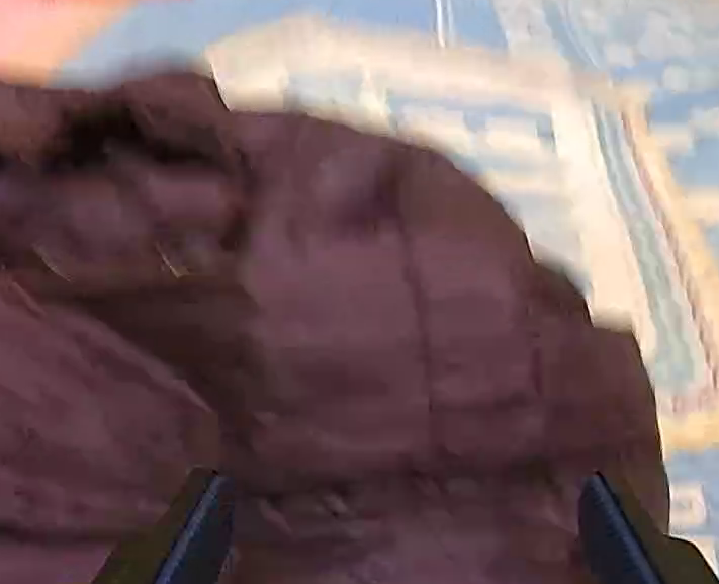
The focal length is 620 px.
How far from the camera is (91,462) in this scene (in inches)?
5.70

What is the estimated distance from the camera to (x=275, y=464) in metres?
0.14

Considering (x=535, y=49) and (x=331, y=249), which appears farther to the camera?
(x=535, y=49)

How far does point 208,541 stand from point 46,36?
429 millimetres

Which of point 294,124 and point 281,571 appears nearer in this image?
point 281,571

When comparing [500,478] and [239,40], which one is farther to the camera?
[239,40]

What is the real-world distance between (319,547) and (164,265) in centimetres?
9.9

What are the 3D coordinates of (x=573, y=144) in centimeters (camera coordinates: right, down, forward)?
(11.7, -8.2, 32.2)

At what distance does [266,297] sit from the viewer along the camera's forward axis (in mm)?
173

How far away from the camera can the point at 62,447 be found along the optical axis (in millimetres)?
146

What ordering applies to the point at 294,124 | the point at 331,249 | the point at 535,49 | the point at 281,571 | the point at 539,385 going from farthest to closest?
the point at 535,49 > the point at 294,124 > the point at 331,249 > the point at 539,385 > the point at 281,571

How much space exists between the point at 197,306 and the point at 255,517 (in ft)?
0.21

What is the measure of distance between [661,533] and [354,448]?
7.9 centimetres

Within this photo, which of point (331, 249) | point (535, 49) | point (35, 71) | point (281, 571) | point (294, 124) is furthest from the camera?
point (535, 49)

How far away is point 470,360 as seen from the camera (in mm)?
156

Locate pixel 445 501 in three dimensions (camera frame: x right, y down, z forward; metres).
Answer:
(0.020, 0.049, 0.140)

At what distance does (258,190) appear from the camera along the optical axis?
208mm

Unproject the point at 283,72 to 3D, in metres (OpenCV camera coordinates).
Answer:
(-0.046, -0.131, 0.355)

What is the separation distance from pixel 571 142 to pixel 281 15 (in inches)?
9.36

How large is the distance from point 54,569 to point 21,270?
0.10 m

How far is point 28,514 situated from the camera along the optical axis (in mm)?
133

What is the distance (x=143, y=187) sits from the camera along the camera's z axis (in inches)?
8.18

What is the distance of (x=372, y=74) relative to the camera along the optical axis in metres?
0.36
